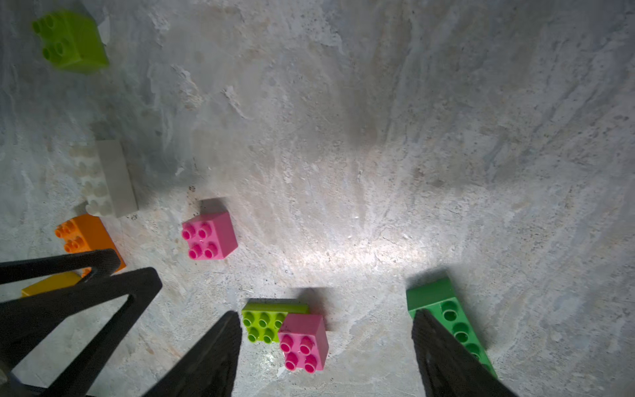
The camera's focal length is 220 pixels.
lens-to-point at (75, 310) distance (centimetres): 10.9
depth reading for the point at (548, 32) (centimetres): 11.2
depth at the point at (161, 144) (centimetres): 18.8
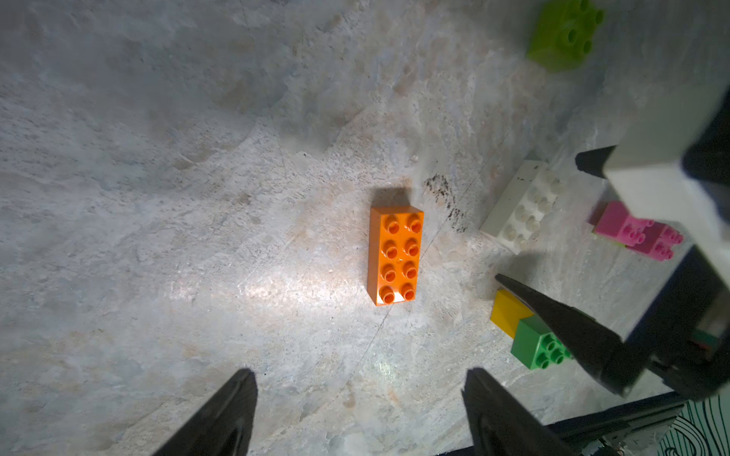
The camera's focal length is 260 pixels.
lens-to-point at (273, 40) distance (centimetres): 13.4
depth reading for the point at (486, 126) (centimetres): 19.2
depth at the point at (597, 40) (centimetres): 20.3
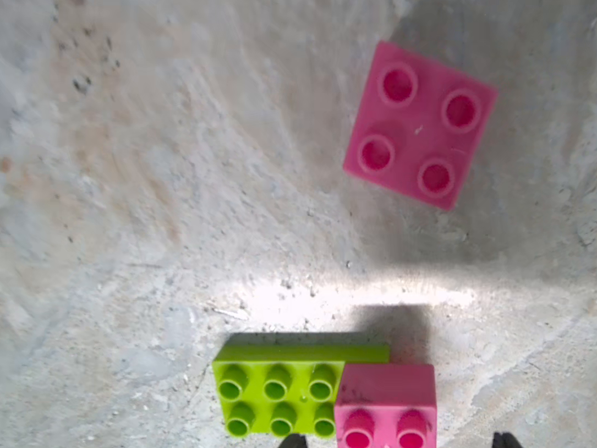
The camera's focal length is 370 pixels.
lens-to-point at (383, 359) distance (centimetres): 12.8
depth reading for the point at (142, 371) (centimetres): 16.2
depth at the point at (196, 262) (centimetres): 14.2
